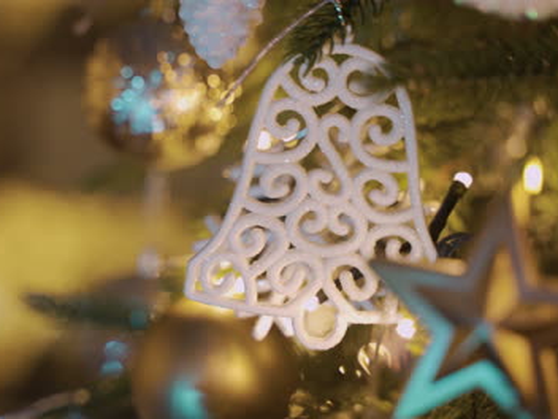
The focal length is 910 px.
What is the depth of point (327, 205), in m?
0.27
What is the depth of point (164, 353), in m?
0.30
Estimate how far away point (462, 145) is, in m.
0.31
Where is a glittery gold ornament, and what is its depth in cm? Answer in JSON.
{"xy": [156, 97], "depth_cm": 38.5}
